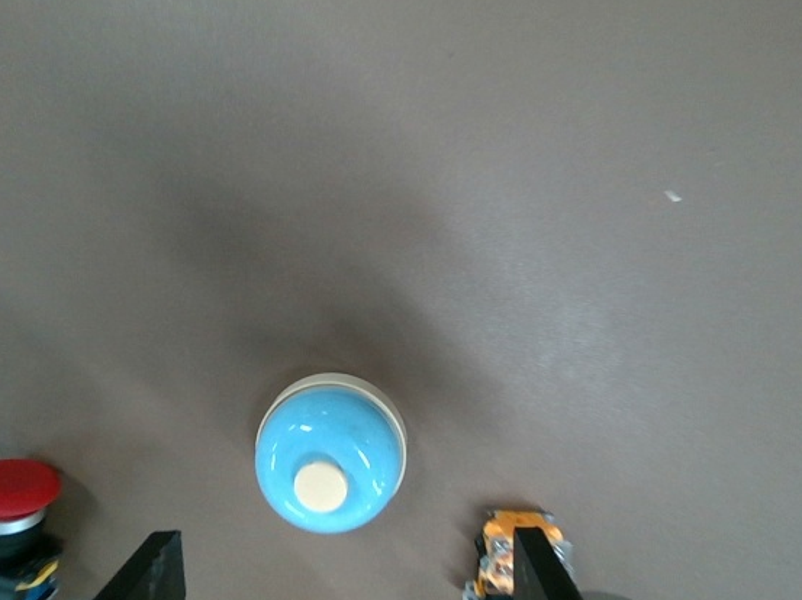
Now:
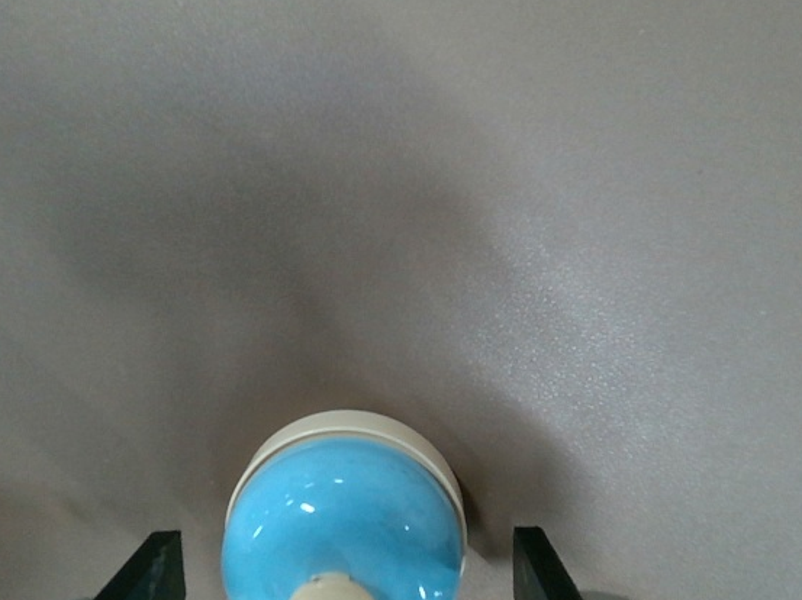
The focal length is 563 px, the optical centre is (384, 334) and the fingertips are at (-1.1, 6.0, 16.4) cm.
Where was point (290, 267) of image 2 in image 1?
[304, 270]
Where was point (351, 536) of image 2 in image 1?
[331, 442]
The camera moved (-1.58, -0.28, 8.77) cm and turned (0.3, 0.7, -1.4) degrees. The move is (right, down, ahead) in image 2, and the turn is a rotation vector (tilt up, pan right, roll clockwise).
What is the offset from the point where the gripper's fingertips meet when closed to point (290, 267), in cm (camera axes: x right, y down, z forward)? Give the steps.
In image 1: (304, 270)
Lens distortion: small
With the camera's turn undone = (304, 270) rotated by (-0.3, -0.7, 1.4) degrees = (299, 271)
Shift in x = 299 - 290 = 9 px, too small to triangulate
Estimated depth ≈ 14.5 cm
Right of the camera = (x - centre x) · depth / focal length = (290 - 384) · 14.5 / 563 = -2.4 cm
Down from the camera = (y - centre y) · depth / focal length = (267 - 334) · 14.5 / 563 = -1.7 cm
Offset = (right, down, depth) - fingertips = (-2.4, -1.7, 14.5) - (-1.1, 6.0, 16.4) = (-1.3, -7.7, -1.9) cm
Between the fingers? no
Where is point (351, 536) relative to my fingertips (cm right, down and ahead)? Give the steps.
In image 1: (331, 442)
Lens distortion: small
With the camera's turn undone = (331, 442) rotated by (-0.3, -0.7, 1.4) degrees = (321, 444)
Shift in y = 444 - 536 = -92 px
Pixels from centre = 444 - 334 = 110 px
Depth = (focal length · move down - pixels from centre · move ahead) / shift = (563 · (-0.28) - 110 · 8.77) / (-92) = (-157.64 - 964.7) / (-92) = -1122.34 / (-92) = 12.2 cm
Right of the camera = (x - centre x) · depth / focal length = (351 - 384) · 12.2 / 563 = -0.7 cm
Down from the camera = (y - centre y) · depth / focal length = (536 - 334) · 12.2 / 563 = 4.4 cm
Offset = (right, down, depth) - fingertips = (-0.7, 4.4, 12.2) - (-1.1, 6.0, 16.4) = (0.4, -1.6, -4.2) cm
Between the fingers? no
